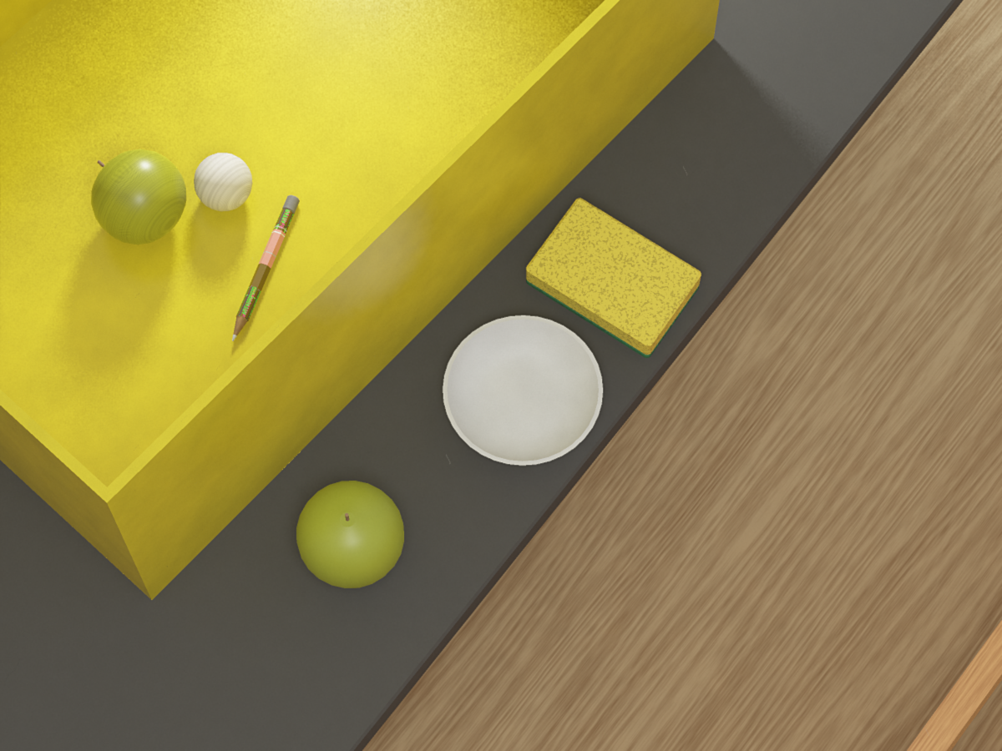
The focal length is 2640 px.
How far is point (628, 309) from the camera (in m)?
1.893
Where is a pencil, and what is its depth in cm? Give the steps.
Pixel: (265, 263)
Opposite edges: (232, 340), (294, 196)
Span in pixels = sqrt((294 - 232)^2 + (340 - 196)^2) = 157 px
Physical span: about 11.9 cm
Distance from the camera = focal length * physical span / span in pixels = 2640 * 11.9 / 157 = 200.1 cm
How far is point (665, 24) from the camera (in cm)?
188.2
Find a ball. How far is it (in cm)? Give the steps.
Pixel: (223, 182)
Opposite edges: (194, 181), (251, 181)
Span in pixels = 251 - 194 = 57 px
Physical span: about 4.2 cm
Distance from the camera = focal length * physical span / span in pixels = 2640 * 4.2 / 57 = 194.5 cm
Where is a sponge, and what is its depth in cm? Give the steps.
Pixel: (613, 277)
Opposite edges: (549, 237), (677, 317)
Span in pixels = sqrt((677 - 549)^2 + (317 - 237)^2) = 151 px
Physical span: about 11.0 cm
Distance from the camera = focal length * physical span / span in pixels = 2640 * 11.0 / 151 = 192.3 cm
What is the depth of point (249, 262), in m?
1.933
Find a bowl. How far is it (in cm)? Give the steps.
Pixel: (523, 390)
Opposite edges: (452, 355), (592, 425)
Span in pixels = sqrt((592 - 452)^2 + (425 - 355)^2) = 157 px
Physical span: about 11.3 cm
Distance from the camera = focal length * physical span / span in pixels = 2640 * 11.3 / 157 = 190.0 cm
